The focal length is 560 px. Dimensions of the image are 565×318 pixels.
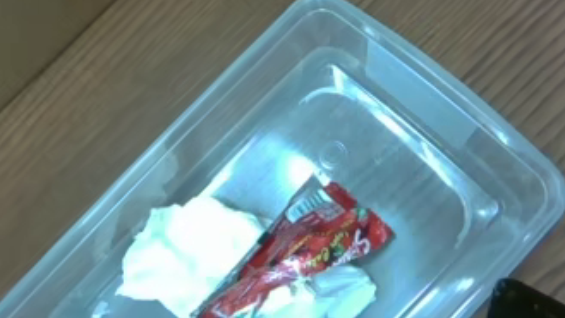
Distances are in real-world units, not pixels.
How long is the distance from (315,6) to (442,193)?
0.532ft

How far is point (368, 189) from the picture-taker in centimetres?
41.7

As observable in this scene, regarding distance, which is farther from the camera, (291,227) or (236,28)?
(236,28)

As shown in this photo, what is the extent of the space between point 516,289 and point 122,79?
0.423m

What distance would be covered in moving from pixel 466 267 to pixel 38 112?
14.39 inches

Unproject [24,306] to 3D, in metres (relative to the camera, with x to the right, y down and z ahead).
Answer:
(-0.163, 0.094, 0.346)

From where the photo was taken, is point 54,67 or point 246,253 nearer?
point 246,253

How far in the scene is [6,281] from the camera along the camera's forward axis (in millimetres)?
450

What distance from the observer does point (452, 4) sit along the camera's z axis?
43.8cm

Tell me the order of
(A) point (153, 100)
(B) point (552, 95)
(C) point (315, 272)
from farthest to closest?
(A) point (153, 100) → (B) point (552, 95) → (C) point (315, 272)

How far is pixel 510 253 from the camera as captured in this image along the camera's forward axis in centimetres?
30.9

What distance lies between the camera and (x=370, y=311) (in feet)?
1.319

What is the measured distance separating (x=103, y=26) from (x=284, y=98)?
18.5cm

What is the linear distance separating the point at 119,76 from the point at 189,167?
0.405 feet

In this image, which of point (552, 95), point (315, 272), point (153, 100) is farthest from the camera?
point (153, 100)

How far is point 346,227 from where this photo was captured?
0.379 metres

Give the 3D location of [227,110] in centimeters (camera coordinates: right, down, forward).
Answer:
(-3.8, -3.3, 38.0)

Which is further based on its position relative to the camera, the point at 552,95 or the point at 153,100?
the point at 153,100

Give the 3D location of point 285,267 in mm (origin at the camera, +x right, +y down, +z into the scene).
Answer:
(1, 67, 361)

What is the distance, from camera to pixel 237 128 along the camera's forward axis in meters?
0.423

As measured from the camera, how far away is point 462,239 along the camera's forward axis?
15.82 inches

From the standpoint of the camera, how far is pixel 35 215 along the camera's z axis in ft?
1.499

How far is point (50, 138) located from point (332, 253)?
0.265 meters
